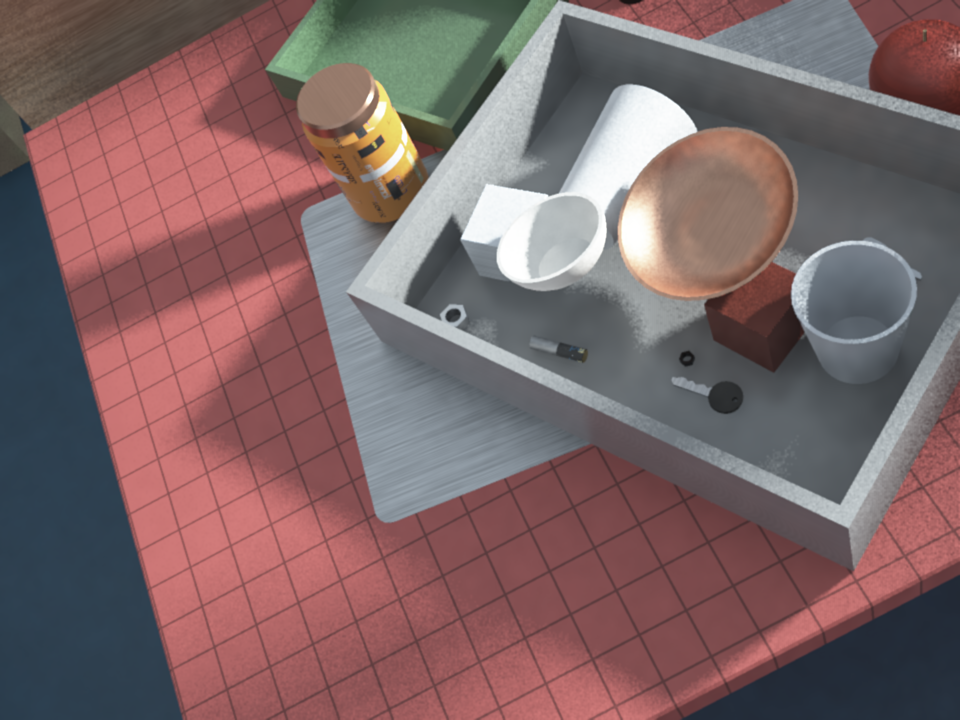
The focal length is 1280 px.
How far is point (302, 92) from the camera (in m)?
0.99
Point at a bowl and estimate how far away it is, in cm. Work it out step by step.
Pixel: (553, 242)
Endpoints: (515, 282), (596, 201)
Apparent size = sqrt((596 - 515)^2 + (282 - 201)^2) = 115 px
Physical size: about 8.2 cm
Distance = focal length * physical size / apparent size = 1280 * 8.2 / 115 = 91.3 cm
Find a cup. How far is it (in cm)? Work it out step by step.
Pixel: (855, 308)
Endpoints: (828, 373), (869, 242)
Apparent size = sqrt((869 - 828)^2 + (373 - 242)^2) = 137 px
Physical size: about 9.1 cm
Distance = focal length * physical size / apparent size = 1280 * 9.1 / 137 = 85.0 cm
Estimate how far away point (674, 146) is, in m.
0.91
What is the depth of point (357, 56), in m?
1.17
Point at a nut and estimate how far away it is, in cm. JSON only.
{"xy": [453, 312], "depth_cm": 99.4}
